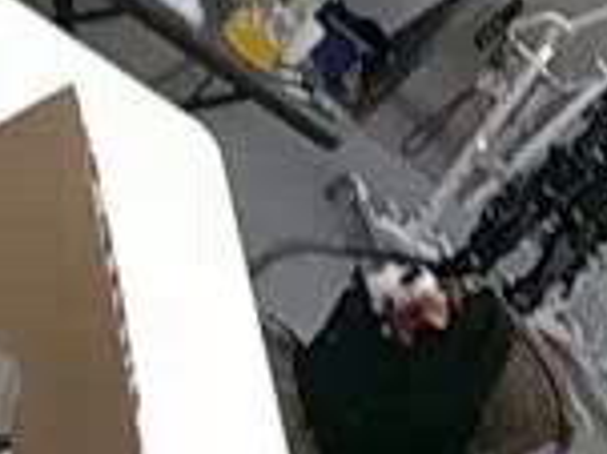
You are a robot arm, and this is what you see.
(1) Does the camera see the surface at (22, 259) at a greater distance than the surface at (239, 74)?
Solution: No
(2) Is the surface at (174, 2) farther from the camera than the surface at (299, 50)?
Solution: No
(3) What's the 3D distance the surface at (436, 210) to the surface at (22, 259) in metres? Number only.
Solution: 3.48
(4) Estimate the distance from the camera to the surface at (403, 323). In metres, please. Number only.
Solution: 1.41
(5) Give me the depth of the surface at (436, 210). In metres, please. Number only.
Solution: 3.79
(6) What's the depth of the surface at (279, 90) in this frame in metres? Number only.
Solution: 1.59
